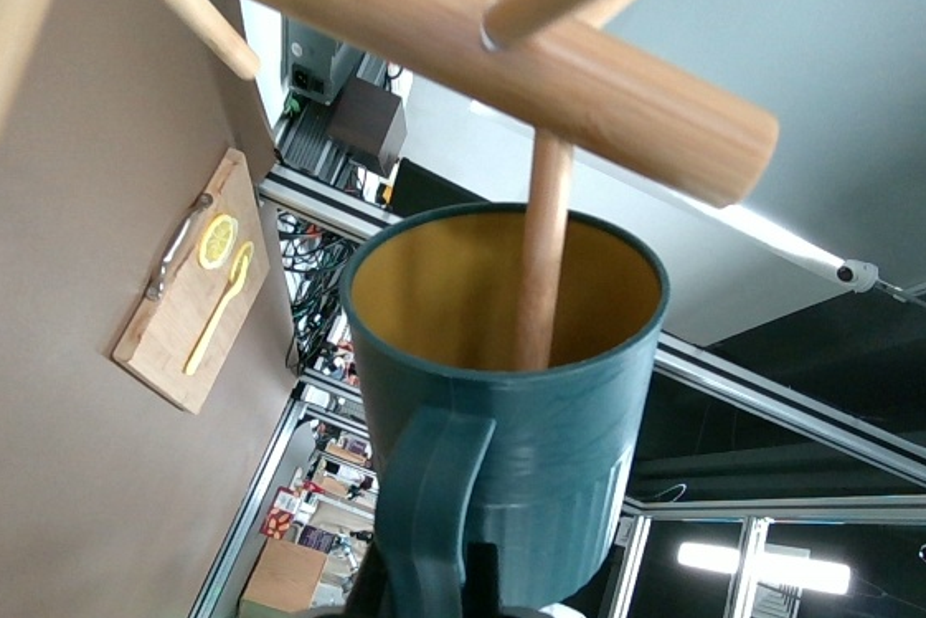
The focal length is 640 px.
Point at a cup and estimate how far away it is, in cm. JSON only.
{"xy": [500, 456], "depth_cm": 13.6}
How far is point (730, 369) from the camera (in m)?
0.847
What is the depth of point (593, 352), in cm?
19.7
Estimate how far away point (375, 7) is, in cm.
13.0
